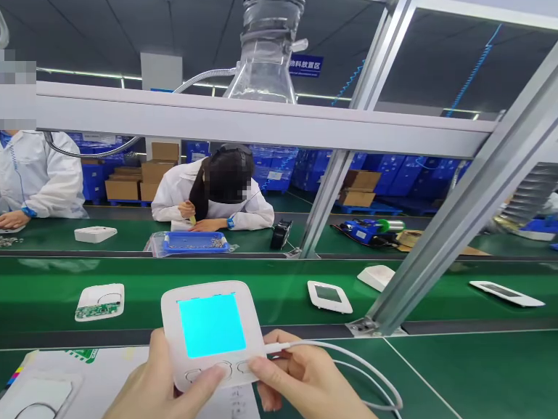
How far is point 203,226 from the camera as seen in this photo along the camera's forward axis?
35.59 inches

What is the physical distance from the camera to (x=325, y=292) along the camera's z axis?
2.084 ft

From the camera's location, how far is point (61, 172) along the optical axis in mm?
756

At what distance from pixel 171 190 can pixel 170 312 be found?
2.830 feet

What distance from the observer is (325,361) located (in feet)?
0.706

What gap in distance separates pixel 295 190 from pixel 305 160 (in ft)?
3.061

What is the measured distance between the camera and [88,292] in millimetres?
427

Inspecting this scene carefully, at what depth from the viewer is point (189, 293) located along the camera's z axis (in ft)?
0.691

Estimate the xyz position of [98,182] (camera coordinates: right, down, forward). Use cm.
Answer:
(-249.9, -53.1, 279.4)

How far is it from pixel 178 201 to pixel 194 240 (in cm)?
31.4

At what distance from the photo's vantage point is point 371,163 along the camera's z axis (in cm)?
595.9

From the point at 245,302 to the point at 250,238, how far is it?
84.6cm

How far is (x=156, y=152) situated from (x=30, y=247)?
11.949 feet

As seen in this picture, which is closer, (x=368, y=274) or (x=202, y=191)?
(x=368, y=274)

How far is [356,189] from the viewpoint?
194.61 inches

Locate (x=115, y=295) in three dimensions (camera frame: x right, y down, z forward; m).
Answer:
(-0.368, 0.261, 0.435)

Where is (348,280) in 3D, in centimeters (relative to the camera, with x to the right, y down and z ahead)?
(21.8, 30.9, 81.8)

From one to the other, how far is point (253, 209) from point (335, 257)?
1.364ft

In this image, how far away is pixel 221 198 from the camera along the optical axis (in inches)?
34.28

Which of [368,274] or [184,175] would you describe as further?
[184,175]
